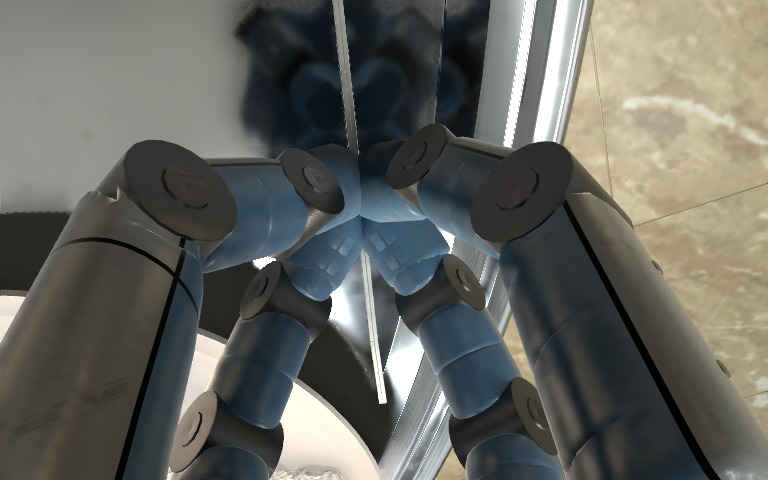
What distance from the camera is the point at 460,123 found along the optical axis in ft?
0.515

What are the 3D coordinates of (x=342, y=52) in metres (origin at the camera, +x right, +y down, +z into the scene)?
(-0.010, -0.043, 0.127)

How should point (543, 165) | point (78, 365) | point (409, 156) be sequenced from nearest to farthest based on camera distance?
point (78, 365) → point (543, 165) → point (409, 156)

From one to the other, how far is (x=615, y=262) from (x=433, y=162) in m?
0.047

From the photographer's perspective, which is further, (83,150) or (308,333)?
(83,150)

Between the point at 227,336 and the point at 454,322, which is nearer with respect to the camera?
the point at 454,322

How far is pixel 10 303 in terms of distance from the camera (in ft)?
0.492

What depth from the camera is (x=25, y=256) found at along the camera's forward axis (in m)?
0.168

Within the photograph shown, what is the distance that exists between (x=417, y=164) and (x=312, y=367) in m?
0.116

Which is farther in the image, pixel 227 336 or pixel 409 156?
pixel 227 336

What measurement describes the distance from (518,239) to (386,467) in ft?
0.589

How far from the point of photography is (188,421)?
4.68 inches

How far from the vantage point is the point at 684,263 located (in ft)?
3.741

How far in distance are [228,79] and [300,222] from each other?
67mm

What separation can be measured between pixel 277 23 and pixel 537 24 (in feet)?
0.220

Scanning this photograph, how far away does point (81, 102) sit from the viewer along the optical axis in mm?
147

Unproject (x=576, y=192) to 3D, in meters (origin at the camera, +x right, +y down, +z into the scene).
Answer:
(0.026, -0.006, 0.074)

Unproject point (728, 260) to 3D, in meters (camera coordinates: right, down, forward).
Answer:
(0.712, 0.042, 1.146)

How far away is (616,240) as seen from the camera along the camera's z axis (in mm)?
65

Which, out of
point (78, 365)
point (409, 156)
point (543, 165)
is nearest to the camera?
point (78, 365)

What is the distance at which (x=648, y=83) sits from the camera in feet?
3.083

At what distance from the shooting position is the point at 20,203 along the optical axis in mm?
159
